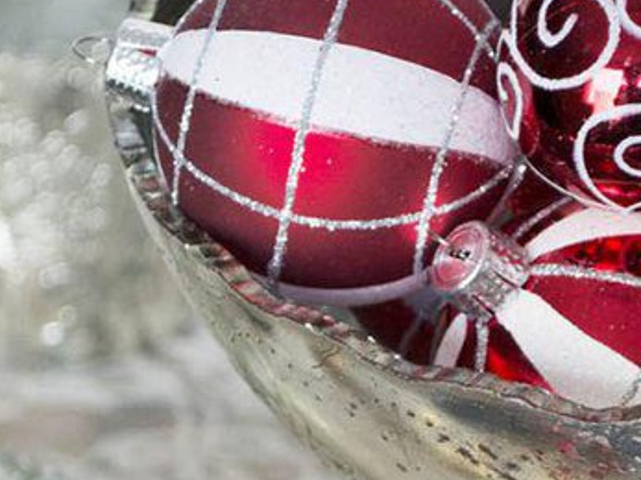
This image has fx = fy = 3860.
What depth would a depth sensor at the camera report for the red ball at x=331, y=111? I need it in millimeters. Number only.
718

